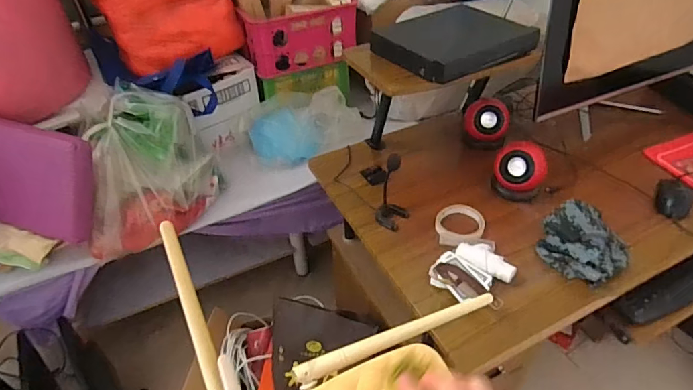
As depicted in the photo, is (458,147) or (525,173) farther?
(458,147)

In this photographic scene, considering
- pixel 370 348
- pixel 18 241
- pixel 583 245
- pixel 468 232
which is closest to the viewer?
pixel 370 348

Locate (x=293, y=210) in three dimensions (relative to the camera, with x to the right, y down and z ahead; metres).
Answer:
(-0.164, 0.048, 1.384)

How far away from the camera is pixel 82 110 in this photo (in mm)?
1079

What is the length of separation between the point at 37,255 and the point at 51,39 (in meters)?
0.53

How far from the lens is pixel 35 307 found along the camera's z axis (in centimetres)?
120.0

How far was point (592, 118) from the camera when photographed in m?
1.13

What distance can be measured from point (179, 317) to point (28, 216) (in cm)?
72.4

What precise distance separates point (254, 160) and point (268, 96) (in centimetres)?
19.8

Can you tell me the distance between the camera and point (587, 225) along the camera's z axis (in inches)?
31.79

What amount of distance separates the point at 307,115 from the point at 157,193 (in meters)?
0.46

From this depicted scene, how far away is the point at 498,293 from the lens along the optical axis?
781 millimetres

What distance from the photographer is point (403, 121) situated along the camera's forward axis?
1.42m

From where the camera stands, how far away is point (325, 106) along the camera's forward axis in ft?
4.21

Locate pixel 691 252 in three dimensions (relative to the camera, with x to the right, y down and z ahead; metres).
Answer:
(0.640, 0.108, 0.834)

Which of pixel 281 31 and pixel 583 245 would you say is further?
pixel 281 31

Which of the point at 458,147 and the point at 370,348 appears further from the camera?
the point at 458,147

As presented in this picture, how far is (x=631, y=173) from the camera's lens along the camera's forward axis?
3.318 feet

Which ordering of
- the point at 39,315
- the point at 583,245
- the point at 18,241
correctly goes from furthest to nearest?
the point at 39,315
the point at 18,241
the point at 583,245

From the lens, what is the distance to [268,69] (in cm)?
128.6

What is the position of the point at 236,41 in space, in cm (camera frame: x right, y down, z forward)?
(-32.1, -44.9, 131.6)

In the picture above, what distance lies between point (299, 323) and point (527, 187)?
558mm

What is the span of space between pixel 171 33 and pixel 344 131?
0.55 m
